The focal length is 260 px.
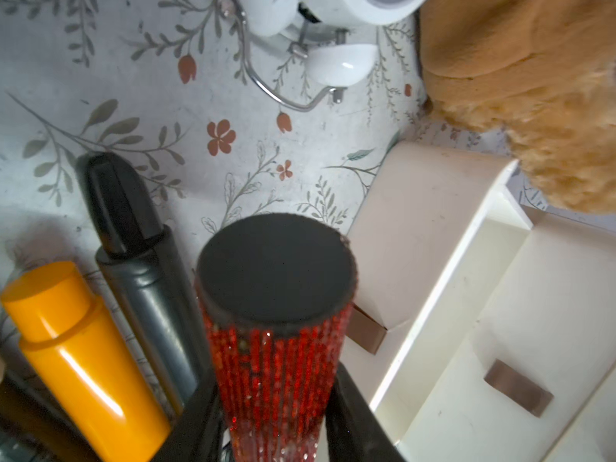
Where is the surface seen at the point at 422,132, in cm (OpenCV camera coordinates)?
(9.6, -7.8, 23.0)

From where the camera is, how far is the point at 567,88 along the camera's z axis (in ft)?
0.47

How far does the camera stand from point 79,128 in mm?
93

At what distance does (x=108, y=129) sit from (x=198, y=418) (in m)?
0.11

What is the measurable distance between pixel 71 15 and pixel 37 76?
24 mm

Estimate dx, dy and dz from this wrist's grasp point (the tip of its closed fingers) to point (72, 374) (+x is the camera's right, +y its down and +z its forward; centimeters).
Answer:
(-8.8, 0.6, 0.3)

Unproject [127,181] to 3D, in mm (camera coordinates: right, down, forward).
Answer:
(-69, -18, 92)

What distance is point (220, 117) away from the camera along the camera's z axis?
12.3 centimetres

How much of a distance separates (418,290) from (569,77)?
12.5cm

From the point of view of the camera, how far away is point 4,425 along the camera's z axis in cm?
9.1

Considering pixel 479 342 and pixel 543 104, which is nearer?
pixel 543 104

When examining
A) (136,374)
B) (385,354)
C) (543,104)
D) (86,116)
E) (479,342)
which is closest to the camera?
(86,116)

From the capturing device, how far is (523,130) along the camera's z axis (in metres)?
0.17

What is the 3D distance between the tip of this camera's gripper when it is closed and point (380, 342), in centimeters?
11.3

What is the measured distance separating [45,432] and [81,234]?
85 mm

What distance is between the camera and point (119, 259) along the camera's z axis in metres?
0.10

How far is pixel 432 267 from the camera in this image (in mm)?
177

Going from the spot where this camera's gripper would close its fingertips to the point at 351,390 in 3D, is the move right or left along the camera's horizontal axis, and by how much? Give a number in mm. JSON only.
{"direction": "right", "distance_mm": 21}

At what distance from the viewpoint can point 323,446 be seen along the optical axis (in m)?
0.07

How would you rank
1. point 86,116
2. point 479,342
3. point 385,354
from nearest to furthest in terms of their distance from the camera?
point 86,116 → point 385,354 → point 479,342

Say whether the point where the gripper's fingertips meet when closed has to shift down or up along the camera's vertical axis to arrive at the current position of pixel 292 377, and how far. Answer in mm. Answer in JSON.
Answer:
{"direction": "up", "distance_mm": 23}

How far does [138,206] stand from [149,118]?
0.125 feet

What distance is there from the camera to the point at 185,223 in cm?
13.2

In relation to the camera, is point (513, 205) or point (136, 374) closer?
point (136, 374)

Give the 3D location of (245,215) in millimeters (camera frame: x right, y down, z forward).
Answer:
(-38, -9, 153)

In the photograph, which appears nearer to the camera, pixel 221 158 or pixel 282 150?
pixel 221 158
